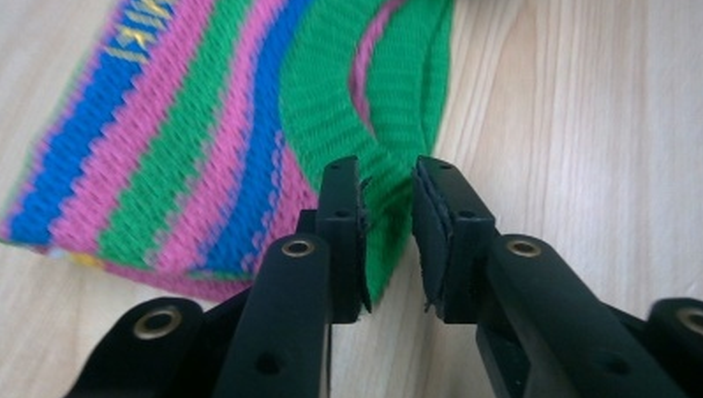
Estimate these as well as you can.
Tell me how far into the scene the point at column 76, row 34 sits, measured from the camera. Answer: ~185mm
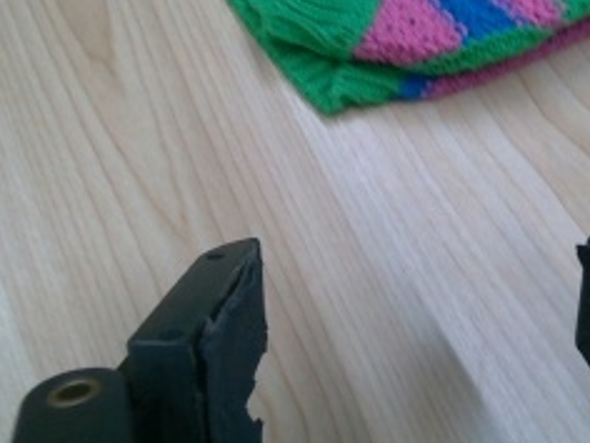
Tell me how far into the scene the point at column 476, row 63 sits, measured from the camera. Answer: ~151mm
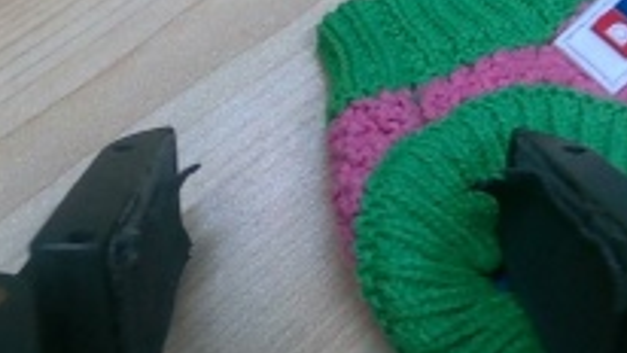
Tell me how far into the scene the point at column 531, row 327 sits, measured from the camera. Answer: ~91mm
